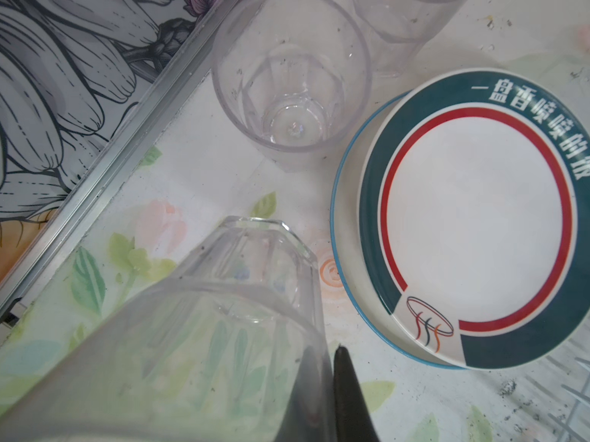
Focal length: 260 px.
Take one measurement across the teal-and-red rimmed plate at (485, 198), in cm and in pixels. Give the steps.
Real size ≈ 19.8 cm
Edge pixels: (475, 70), (495, 367)
Apparent size = sqrt((495 - 475)^2 + (367 - 70)^2) = 298 px
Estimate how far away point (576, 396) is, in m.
0.235
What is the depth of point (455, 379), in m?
0.226
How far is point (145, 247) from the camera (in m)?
0.206
